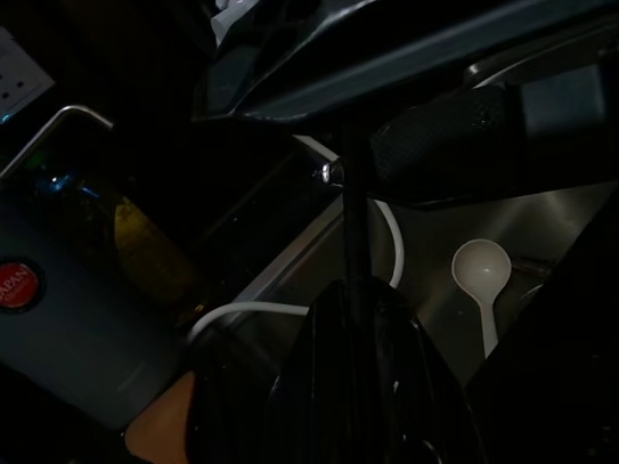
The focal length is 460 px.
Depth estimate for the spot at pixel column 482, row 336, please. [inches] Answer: 21 inches.
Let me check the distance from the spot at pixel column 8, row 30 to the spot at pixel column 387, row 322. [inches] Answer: 25 inches.
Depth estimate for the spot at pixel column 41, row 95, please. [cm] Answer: 56 centimetres.
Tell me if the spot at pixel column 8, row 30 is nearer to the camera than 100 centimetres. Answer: Yes.
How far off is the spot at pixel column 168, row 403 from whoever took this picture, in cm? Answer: 38 centimetres.
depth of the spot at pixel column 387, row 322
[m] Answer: 0.08 metres.
